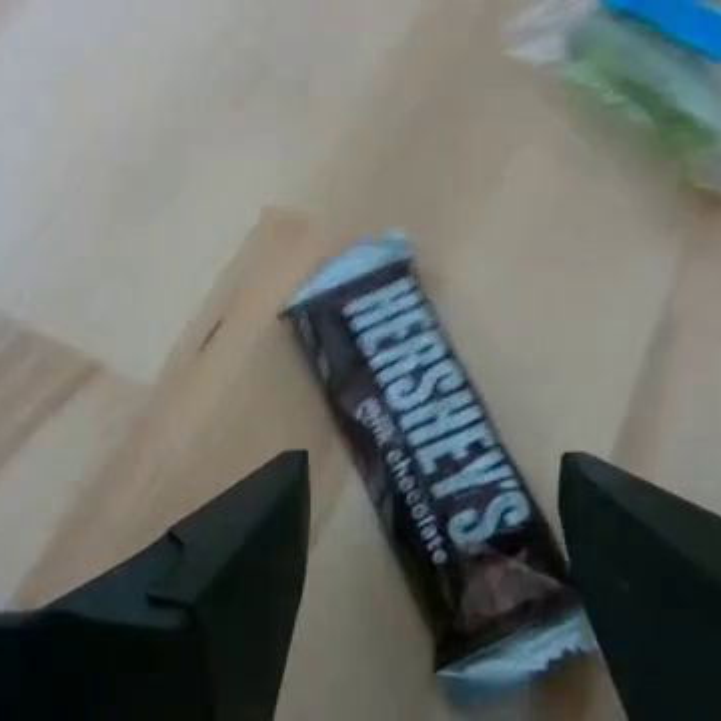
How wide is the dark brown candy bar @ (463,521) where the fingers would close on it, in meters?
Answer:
0.025 meters
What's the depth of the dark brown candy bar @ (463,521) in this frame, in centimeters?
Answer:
11.1 centimeters
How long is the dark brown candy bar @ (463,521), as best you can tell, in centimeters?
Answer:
8.3 centimeters
